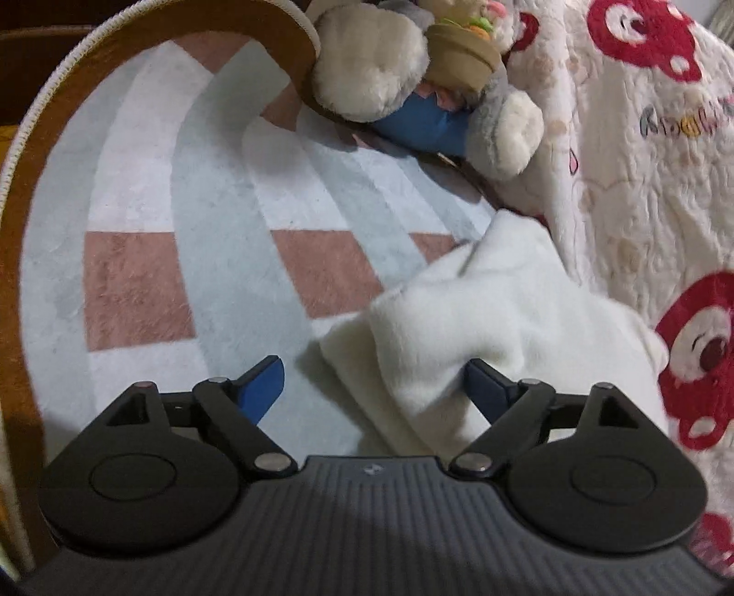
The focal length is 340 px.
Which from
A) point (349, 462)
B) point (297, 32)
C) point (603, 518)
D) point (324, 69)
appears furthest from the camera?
point (324, 69)

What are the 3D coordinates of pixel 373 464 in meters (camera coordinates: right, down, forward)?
(0.000, 0.036, 0.063)

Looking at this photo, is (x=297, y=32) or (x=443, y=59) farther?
(x=443, y=59)

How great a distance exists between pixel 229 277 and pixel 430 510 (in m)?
0.154

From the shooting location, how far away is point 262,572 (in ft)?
0.114

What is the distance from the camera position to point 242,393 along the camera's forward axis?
104mm

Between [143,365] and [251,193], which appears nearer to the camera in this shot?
[143,365]

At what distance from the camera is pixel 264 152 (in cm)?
24.5

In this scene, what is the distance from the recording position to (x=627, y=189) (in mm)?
382

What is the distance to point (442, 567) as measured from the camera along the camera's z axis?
0.121ft

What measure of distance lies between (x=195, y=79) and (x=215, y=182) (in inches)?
3.07

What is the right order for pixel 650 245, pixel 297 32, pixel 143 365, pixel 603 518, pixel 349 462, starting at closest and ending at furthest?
1. pixel 603 518
2. pixel 349 462
3. pixel 143 365
4. pixel 297 32
5. pixel 650 245

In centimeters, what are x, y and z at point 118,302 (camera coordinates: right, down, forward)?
(-11.1, 0.7, 12.1)

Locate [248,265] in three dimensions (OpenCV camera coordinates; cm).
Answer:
(-6.9, -1.2, 18.4)

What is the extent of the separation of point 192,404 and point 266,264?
0.387 feet

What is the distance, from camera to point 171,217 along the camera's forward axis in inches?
6.33

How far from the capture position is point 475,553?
0.128ft

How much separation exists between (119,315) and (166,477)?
10.0 cm

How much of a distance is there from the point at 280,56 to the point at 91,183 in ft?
0.593

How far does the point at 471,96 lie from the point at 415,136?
3.35 inches

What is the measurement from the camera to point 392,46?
0.815ft

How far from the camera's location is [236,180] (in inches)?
8.26

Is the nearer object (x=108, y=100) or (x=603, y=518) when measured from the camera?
(x=603, y=518)
